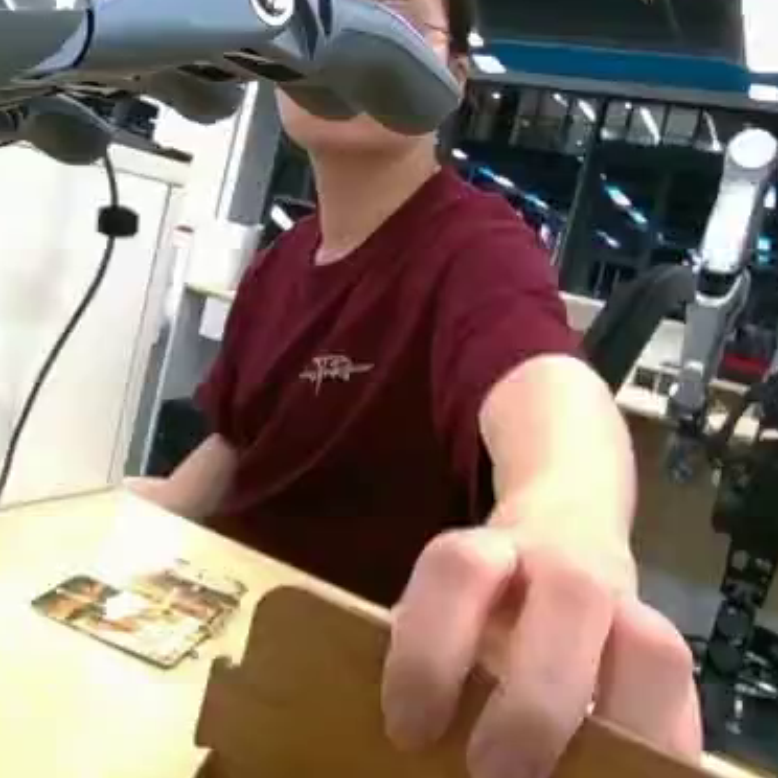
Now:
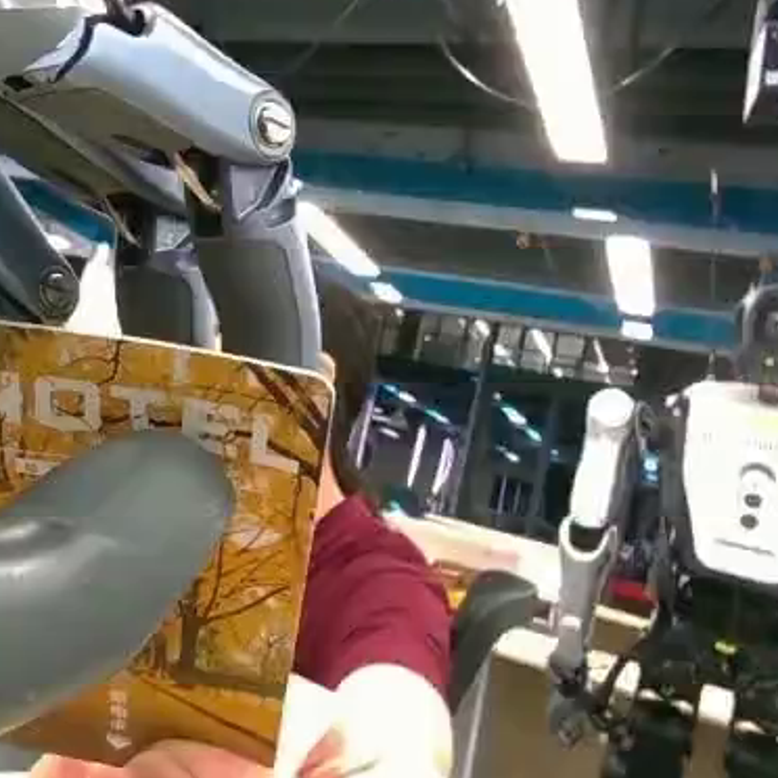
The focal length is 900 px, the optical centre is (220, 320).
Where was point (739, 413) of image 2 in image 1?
out of view
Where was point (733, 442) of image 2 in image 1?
out of view
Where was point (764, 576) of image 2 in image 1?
out of view
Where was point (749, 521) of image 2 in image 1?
out of view
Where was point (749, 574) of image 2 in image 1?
out of view
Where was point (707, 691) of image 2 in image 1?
out of view
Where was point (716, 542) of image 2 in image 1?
out of view
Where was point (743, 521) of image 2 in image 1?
out of view
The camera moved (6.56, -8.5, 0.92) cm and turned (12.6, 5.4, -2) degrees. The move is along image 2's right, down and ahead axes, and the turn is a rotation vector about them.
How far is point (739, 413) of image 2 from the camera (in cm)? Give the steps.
Same point in image 1: out of view, so can't triangulate
Depth ≈ 166.7 cm
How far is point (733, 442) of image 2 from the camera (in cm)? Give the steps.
Same point in image 1: out of view, so can't triangulate
Depth ≈ 165.9 cm
